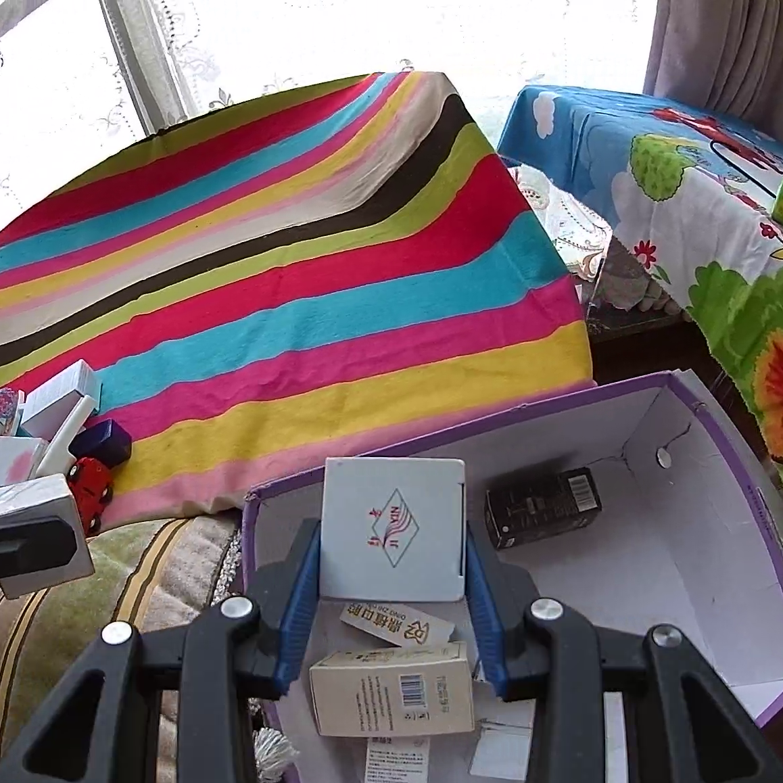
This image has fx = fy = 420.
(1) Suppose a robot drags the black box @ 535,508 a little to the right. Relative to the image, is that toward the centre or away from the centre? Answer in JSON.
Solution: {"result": "away from the centre"}
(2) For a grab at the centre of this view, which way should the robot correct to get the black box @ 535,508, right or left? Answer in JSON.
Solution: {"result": "right"}
